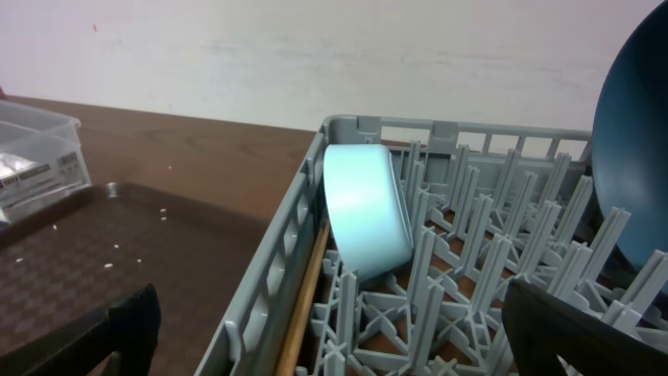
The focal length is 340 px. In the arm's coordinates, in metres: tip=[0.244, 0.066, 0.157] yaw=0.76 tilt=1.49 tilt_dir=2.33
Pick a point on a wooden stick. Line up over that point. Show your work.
Wooden stick: at (305, 298)
Going straight down, the gripper lands: below the image
Gap right in the image ≈ -0.023 m
Gap up in the image ≈ 0.130 m
Image right, in the arm's axes = (cos(yaw), sin(yaw)) = (cos(0.76), sin(0.76)) = (0.725, 0.689)
Image up, in the arm's axes = (-sin(yaw), cos(yaw)) = (-0.689, 0.725)
Move = gap right * image right + gap up * image up = -0.023 * (0.725, 0.689) + 0.130 * (-0.689, 0.725) = (-0.106, 0.078) m
Target = tip + move = (0.244, 0.066) + (-0.106, 0.078) = (0.138, 0.144) m
Length of the move = sqrt((-0.106)^2 + 0.078^2) = 0.132 m
Already lined up (within 0.02 m)? 0.132 >= 0.02, so no
